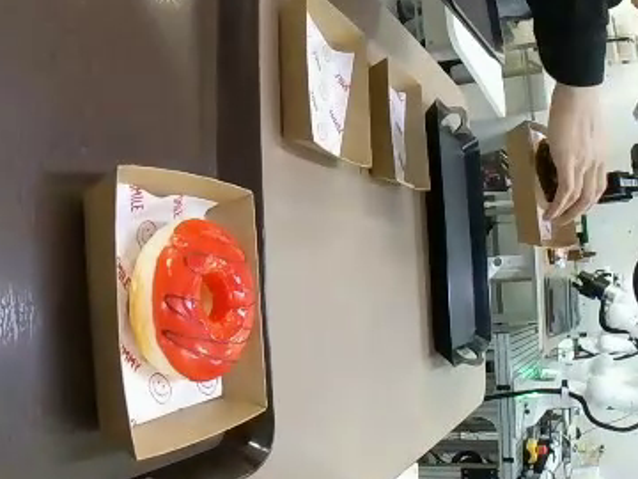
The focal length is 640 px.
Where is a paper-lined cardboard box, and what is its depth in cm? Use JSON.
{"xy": [389, 149], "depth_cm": 69.0}
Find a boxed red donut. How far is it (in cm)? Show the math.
Location: (171, 235)
Opposite edges: (166, 171), (184, 446)
Apparent size = √((184 − 166)² + (446 − 171)²) = 276 px
Physical size ≈ 15.3 cm
Depth = focal length × physical size ÷ apparent size = 640 × 15.3 ÷ 276 = 35.5 cm
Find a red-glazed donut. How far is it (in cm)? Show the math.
Location: (202, 297)
Opposite edges: (194, 220), (194, 380)
Apparent size = 380 − 220 = 160 px
Physical size ≈ 9.0 cm
Depth = focal length × physical size ÷ apparent size = 640 × 9.0 ÷ 160 = 36.0 cm
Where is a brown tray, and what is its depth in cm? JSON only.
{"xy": [61, 39], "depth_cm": 28.9}
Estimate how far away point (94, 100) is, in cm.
31.6
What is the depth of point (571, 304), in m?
2.934
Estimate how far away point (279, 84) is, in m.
0.519
